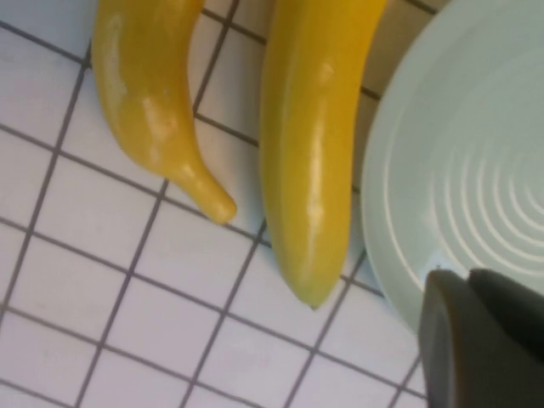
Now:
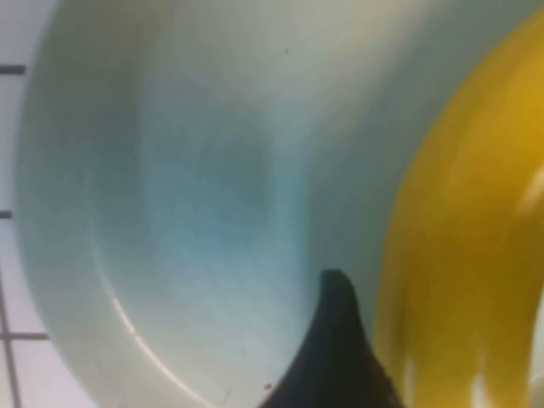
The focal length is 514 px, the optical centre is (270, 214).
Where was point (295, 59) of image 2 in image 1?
out of view
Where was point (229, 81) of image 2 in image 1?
[540, 51]
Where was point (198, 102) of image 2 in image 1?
[517, 56]
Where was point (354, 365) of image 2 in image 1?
on the gripper
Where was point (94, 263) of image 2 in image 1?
[407, 126]
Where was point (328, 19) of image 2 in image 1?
out of view
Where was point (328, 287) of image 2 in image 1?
on the gripper
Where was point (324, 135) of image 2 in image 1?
out of view
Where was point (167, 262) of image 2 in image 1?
[441, 145]
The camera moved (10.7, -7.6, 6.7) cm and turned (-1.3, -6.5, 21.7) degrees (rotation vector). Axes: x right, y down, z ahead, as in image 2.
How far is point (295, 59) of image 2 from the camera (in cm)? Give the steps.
In image 1: out of view, so can't triangulate
Estimated depth ≈ 12.3 cm
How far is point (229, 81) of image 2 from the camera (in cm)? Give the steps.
In image 1: (540, 51)
Lens distortion: small
Corrected for the turn = (540, 51) rotated by (1.3, 6.5, -21.7) degrees = (531, -79)
Parallax in x = 531 − 229 = 302 px
Pixels from centre = 531 − 270 = 261 px
Depth = (focal length × move right − pixels from centre × move ahead) / parallax = (514 × 10.7 − 261 × 6.7) / 302 = (5499.8 − 1748.7) / 302 = 3751.1 / 302 = 12.4 cm
